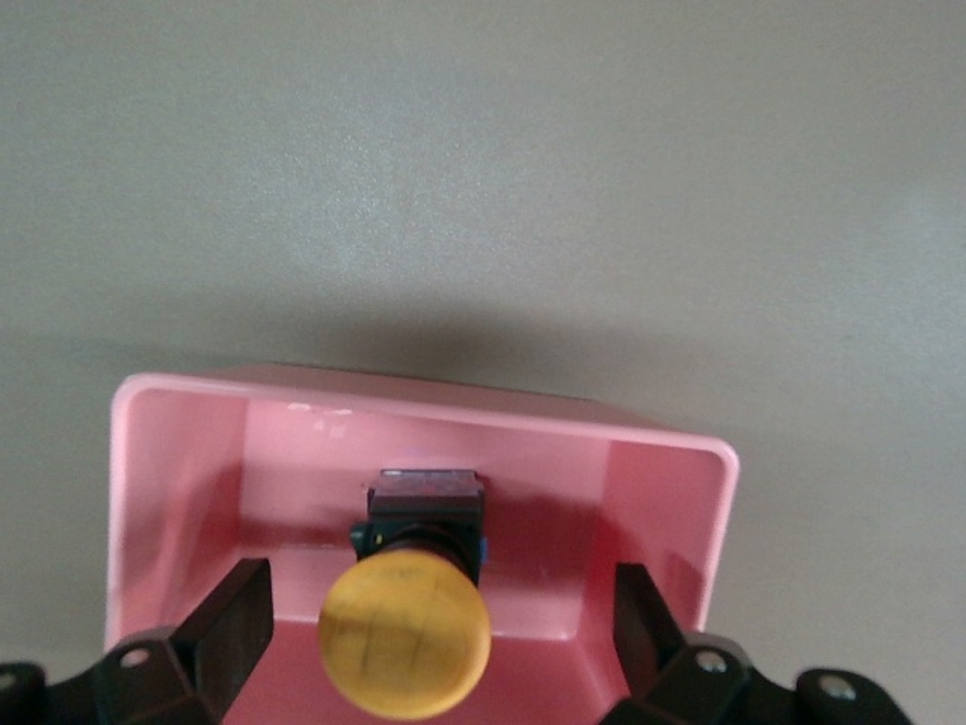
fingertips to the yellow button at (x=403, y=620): 4 cm
